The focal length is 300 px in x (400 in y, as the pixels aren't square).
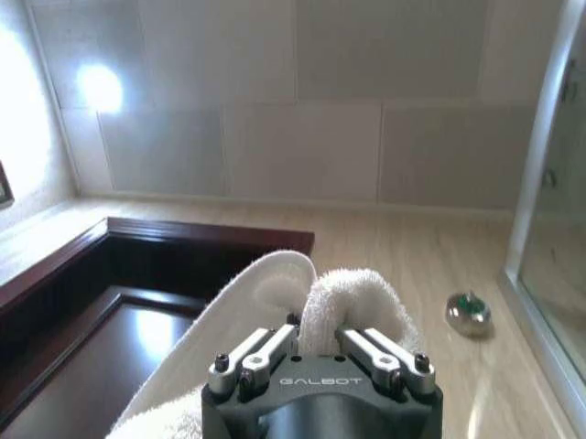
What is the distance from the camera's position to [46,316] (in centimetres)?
92.3

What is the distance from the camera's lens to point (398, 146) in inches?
42.14

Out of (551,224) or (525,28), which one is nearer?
(551,224)

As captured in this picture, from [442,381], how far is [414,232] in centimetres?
51.4

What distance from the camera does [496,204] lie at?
1.046 m

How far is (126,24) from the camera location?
118.5cm

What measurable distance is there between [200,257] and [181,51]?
0.615 metres

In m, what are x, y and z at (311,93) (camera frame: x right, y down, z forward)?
(0.066, -0.356, 1.091)

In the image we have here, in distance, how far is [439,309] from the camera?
0.721m

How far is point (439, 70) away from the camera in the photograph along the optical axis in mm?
968

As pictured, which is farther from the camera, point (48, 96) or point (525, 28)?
point (48, 96)

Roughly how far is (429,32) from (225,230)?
0.839 metres

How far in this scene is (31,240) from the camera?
116.1 cm

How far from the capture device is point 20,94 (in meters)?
1.256

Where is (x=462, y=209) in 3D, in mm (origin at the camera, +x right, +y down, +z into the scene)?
(619, -36, 1081)

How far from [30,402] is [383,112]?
120.1 cm

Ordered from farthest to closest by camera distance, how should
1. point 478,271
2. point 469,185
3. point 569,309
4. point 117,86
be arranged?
point 117,86 > point 469,185 > point 478,271 > point 569,309

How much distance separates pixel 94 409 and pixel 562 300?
106.1 centimetres

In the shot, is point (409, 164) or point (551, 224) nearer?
point (551, 224)

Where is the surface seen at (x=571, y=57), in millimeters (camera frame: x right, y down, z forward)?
(561, -250, 595)

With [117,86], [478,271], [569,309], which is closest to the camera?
[569,309]

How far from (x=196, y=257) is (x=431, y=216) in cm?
86.2

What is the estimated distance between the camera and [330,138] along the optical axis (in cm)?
112.4
